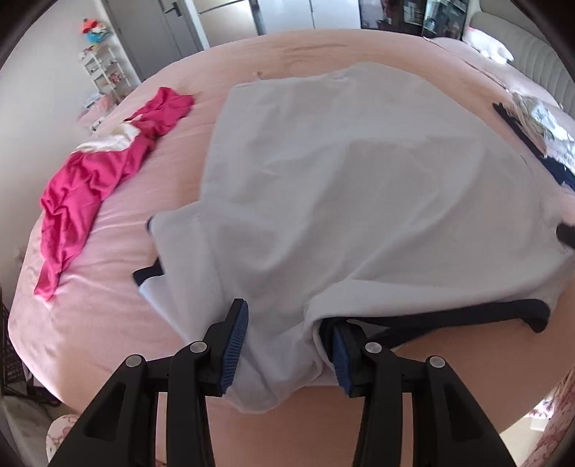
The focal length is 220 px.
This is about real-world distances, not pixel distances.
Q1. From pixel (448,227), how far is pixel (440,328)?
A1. ~7.4 centimeters.

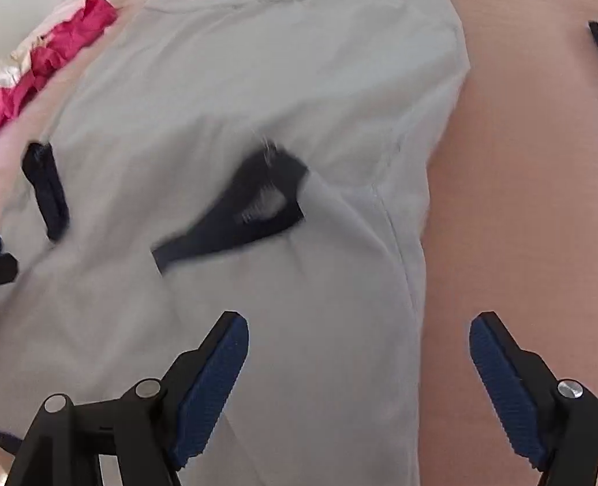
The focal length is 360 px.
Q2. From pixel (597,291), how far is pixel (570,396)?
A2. ~11.1 centimeters.

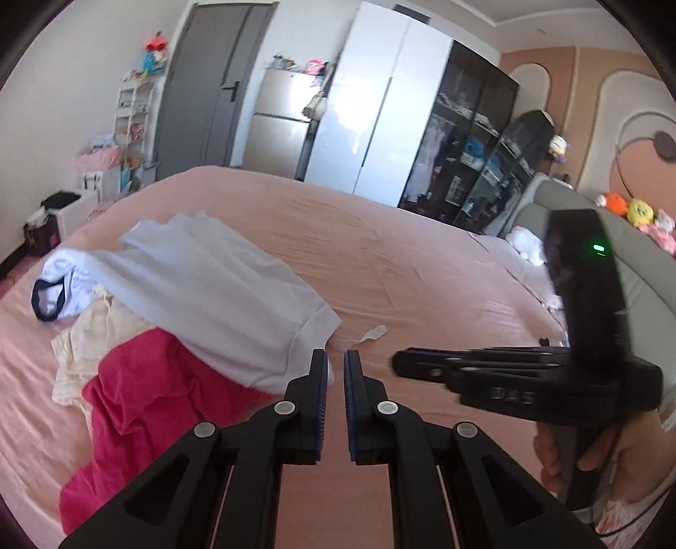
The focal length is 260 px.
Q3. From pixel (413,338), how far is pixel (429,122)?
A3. ~197.6 centimeters.

